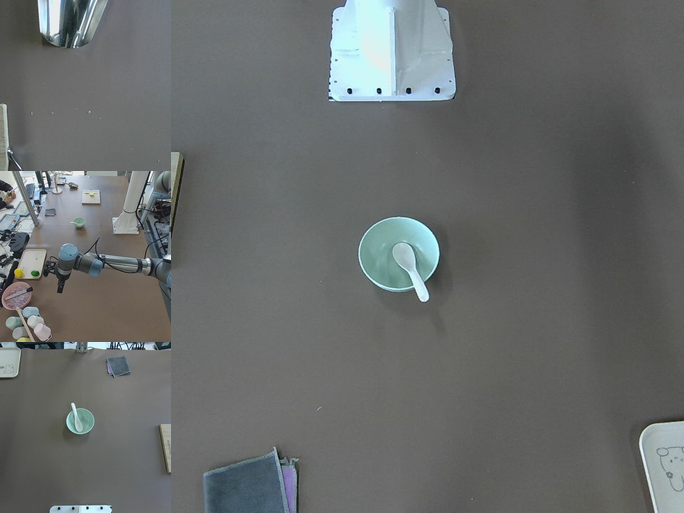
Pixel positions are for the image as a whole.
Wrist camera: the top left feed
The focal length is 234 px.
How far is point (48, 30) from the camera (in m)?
0.306
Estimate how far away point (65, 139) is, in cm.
33.0
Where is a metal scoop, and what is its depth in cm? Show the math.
Pixel: (75, 0)
Endpoints: (37, 6), (105, 6)
Span in pixels = 105 - 37 = 68 px
True span ~ 8.7 cm
Distance = focal length * true span / span in pixels = 234 * 8.7 / 68 = 29.9 cm
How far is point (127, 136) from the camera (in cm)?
32.9
